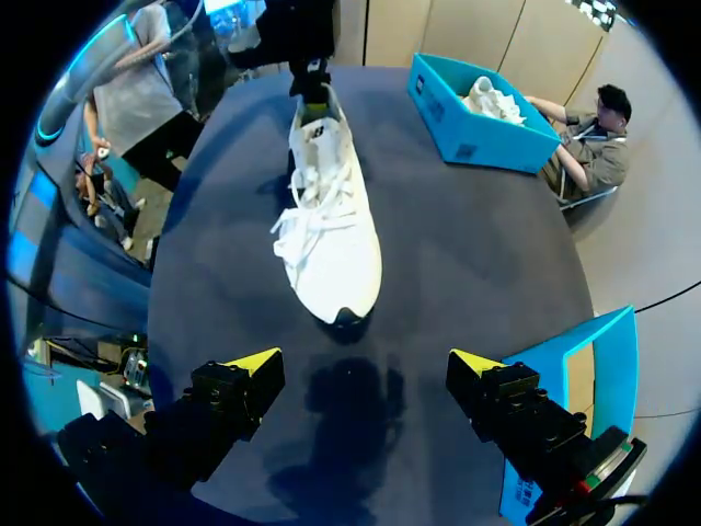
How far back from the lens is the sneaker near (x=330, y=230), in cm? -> 20.8 cm
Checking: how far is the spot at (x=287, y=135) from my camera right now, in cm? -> 45.7 cm
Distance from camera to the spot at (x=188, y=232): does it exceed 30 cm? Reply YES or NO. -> YES
